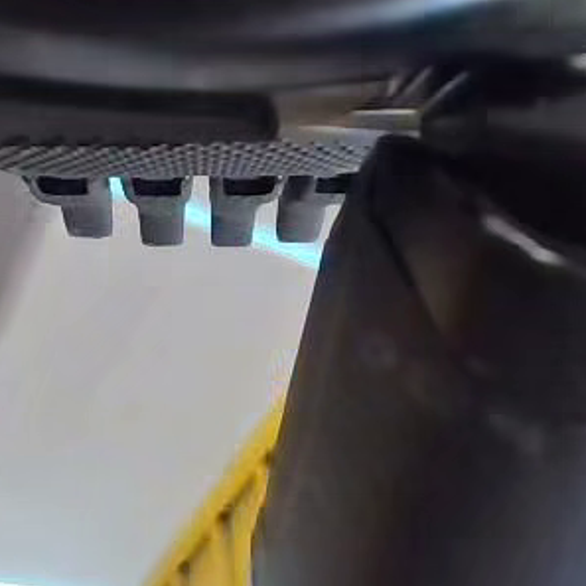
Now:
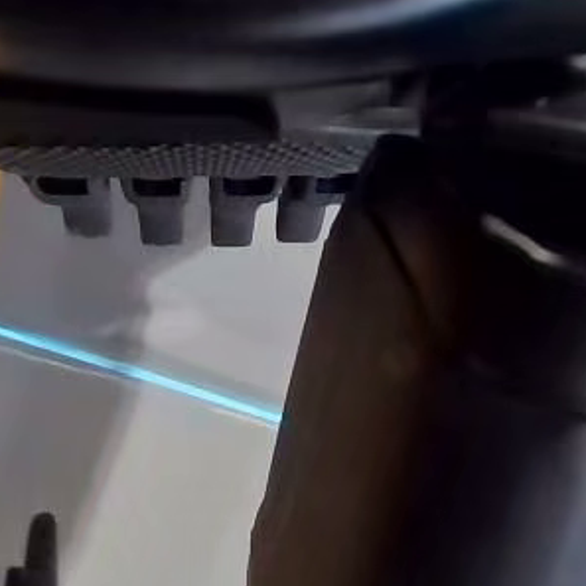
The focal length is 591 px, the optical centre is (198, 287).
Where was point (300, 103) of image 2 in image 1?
on the gripper
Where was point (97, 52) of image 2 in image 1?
on the gripper
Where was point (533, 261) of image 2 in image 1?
on the gripper
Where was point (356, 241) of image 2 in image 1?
on the gripper
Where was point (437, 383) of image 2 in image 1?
on the gripper
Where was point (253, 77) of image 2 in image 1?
on the gripper
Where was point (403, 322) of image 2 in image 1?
on the gripper
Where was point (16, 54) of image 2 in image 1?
on the gripper
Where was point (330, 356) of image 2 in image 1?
on the gripper
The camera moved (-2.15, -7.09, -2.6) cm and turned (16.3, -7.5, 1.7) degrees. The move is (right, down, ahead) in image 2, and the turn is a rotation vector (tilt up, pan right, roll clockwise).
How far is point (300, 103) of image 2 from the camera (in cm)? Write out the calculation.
In image 1: it moves with the camera, so can't triangulate
Depth by eye ≈ 5.9 cm
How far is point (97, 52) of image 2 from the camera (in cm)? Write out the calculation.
In image 1: it moves with the camera, so can't triangulate
Depth by eye ≈ 5.3 cm
